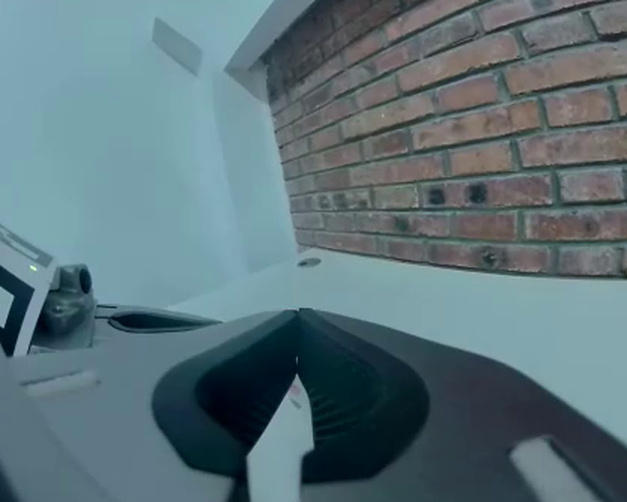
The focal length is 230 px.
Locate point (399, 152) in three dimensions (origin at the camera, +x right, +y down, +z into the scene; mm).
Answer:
(178, -195, 419)

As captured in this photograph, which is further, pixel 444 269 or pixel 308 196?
pixel 308 196

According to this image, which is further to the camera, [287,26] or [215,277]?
[215,277]

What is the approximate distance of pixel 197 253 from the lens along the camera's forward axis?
713 millimetres

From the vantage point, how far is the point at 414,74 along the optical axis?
32.9 cm

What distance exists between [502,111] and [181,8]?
3.162 ft

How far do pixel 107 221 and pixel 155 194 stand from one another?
0.170 meters

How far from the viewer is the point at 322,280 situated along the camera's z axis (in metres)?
0.519

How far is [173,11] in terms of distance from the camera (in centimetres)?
40.8

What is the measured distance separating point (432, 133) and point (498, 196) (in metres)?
0.163

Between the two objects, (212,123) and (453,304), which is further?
(212,123)

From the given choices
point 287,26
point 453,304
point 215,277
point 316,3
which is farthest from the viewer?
point 215,277

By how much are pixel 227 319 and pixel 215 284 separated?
0.393 metres

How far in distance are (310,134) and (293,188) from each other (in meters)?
0.191

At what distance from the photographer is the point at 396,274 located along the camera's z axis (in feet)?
1.537

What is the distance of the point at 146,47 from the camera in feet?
1.532

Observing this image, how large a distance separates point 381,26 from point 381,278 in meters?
0.533

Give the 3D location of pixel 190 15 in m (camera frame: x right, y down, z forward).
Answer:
(-0.413, -0.761, 0.441)

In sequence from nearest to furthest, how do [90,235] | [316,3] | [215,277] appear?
[316,3] < [90,235] < [215,277]

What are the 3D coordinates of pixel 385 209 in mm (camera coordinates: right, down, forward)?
(163, -89, 493)

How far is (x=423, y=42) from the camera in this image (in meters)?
0.287

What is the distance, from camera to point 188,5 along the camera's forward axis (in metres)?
0.424

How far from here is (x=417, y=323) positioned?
31.7cm
